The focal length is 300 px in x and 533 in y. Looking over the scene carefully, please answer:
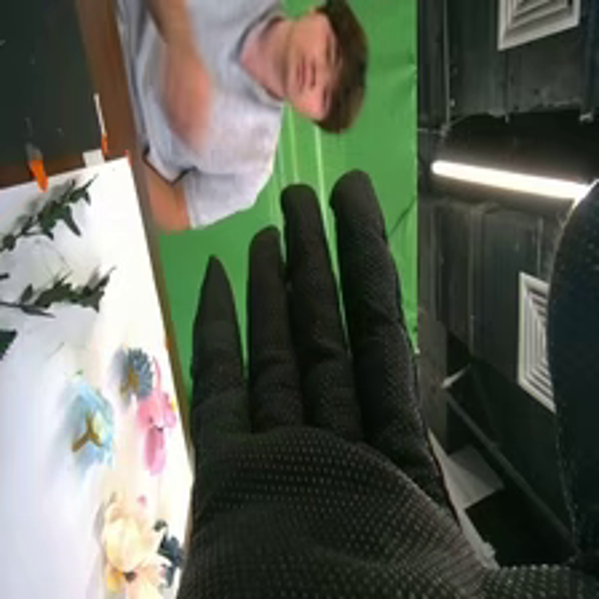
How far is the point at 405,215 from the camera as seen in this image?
143.3 centimetres

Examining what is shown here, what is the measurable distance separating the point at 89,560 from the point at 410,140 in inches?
56.56

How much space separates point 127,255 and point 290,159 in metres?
1.001

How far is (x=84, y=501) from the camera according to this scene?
20.8cm

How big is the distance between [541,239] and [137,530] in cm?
216.1

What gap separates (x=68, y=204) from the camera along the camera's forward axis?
0.228 m

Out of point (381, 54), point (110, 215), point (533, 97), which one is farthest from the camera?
point (533, 97)

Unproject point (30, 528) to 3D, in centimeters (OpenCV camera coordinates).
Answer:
(-14.9, 7.1, 16.5)

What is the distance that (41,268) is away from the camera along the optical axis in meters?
0.195

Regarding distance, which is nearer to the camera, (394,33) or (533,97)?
(394,33)

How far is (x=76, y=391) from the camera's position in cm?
21.4

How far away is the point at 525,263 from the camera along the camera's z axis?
6.058ft

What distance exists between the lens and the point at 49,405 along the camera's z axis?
0.188 metres

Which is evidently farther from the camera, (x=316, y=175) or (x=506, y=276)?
(x=506, y=276)

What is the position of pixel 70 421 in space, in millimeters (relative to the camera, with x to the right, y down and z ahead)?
(-159, 48, 205)

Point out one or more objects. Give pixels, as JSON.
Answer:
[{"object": "tube light", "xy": [509, 177]}, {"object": "dark ceiling", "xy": [474, 300]}]

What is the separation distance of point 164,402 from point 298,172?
102.4 cm

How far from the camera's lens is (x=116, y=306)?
285 millimetres
